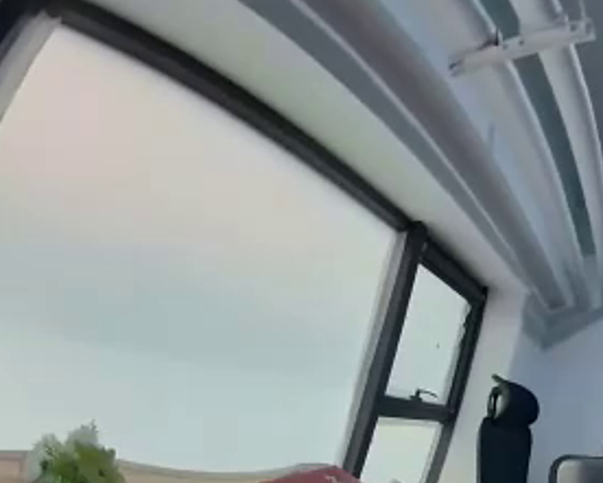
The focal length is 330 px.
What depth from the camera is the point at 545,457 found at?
180.7cm

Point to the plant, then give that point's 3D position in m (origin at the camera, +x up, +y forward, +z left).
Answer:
(73, 460), at (-0.295, 0.355, 0.346)

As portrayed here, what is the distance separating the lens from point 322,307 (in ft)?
4.086

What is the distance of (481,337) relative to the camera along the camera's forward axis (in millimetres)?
1878

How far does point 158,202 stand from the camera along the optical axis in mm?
920

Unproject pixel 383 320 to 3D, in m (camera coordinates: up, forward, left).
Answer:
(-0.333, 1.388, -0.361)

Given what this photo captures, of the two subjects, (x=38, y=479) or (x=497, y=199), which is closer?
(x=38, y=479)

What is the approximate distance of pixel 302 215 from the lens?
122.3 cm

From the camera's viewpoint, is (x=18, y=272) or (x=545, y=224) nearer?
(x=18, y=272)

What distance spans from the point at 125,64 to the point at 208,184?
0.427 meters

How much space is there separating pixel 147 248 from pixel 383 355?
100.5 centimetres

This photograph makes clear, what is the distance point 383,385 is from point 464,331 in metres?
0.909

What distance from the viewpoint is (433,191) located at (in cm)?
125.1

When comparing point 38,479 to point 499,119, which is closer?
point 38,479

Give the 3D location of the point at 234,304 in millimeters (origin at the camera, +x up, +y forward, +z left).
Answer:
(-196, 1031, 214)

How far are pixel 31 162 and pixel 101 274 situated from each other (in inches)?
13.38

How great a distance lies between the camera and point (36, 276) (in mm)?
707

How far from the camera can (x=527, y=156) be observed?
3.834 feet
